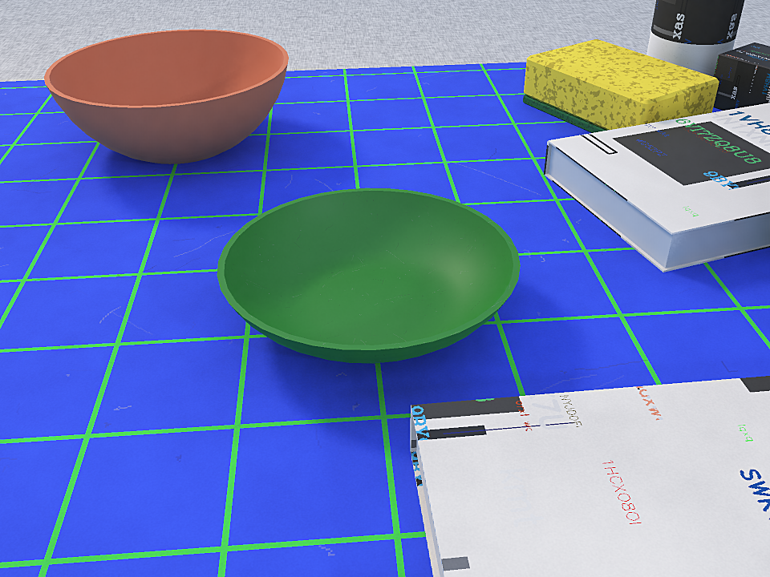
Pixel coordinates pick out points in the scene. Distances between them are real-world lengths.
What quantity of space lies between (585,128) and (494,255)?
21.3 centimetres

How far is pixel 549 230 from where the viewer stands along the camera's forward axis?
1.395ft

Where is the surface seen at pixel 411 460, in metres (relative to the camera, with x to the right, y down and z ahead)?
(0.010, 0.063, 0.288)

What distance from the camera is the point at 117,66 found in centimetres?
54.4

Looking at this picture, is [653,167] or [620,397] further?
[653,167]

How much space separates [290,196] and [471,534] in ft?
0.90

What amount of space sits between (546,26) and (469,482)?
3247mm

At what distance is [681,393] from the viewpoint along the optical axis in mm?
281

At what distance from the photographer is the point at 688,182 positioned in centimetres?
42.1

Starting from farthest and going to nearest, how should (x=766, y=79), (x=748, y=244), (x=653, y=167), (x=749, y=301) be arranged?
1. (x=766, y=79)
2. (x=653, y=167)
3. (x=748, y=244)
4. (x=749, y=301)

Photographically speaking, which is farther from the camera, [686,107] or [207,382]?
[686,107]

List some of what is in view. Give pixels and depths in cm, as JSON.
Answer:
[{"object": "bowl", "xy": [368, 273], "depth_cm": 38.4}]

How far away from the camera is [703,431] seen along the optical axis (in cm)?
26.6

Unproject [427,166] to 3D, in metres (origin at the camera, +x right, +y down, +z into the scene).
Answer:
(0.026, -0.077, 0.493)

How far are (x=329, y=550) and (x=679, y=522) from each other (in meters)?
0.11

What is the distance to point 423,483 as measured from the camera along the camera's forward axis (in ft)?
0.89

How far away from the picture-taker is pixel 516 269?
33.9 centimetres

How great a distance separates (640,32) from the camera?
314.4 cm
